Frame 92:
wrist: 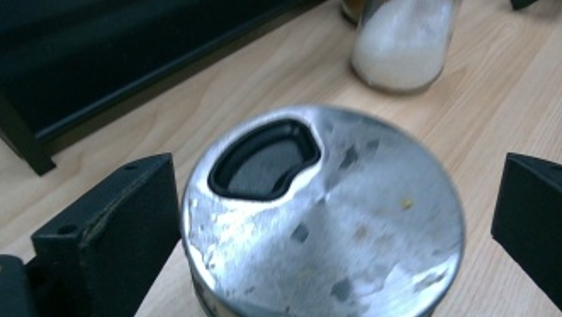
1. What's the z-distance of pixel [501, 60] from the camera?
~0.280 m
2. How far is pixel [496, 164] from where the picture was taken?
~0.199 m
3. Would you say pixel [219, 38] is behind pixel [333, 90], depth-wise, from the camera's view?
yes
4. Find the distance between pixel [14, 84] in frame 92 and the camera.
~0.238 m
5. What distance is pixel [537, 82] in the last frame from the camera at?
~0.260 m
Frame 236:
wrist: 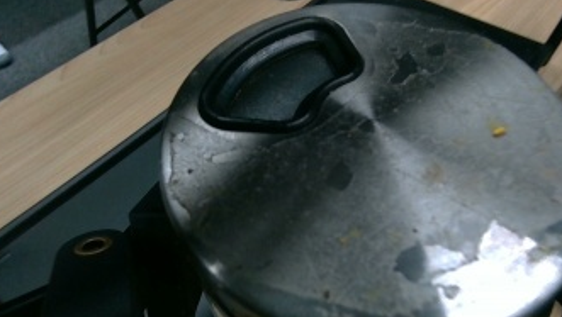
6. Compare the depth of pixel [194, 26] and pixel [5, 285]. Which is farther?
pixel [194, 26]
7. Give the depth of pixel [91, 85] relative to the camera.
~0.323 m
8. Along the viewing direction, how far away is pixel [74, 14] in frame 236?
~1.670 m
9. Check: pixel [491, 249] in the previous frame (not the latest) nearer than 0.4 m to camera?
yes
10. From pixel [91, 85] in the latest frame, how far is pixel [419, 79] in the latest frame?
~0.312 m
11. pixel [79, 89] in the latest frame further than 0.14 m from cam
yes
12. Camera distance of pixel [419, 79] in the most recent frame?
~0.080 m
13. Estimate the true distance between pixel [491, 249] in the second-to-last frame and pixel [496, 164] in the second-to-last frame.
~0.054 m
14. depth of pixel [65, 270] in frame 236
~0.073 m
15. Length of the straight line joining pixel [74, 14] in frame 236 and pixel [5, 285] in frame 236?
~1.766 m
